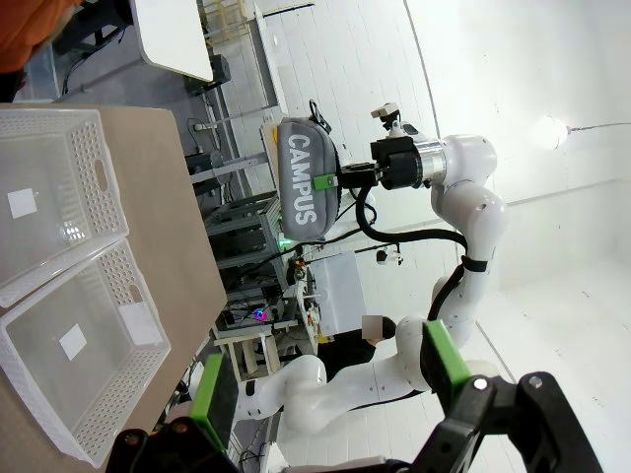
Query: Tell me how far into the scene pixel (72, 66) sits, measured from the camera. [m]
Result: 1.420
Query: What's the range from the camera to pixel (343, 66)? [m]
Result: 3.469
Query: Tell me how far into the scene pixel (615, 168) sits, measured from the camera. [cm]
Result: 341.7
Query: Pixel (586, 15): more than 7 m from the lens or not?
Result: no
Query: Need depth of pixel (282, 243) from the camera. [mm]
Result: 2560
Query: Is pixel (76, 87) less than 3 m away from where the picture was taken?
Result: yes
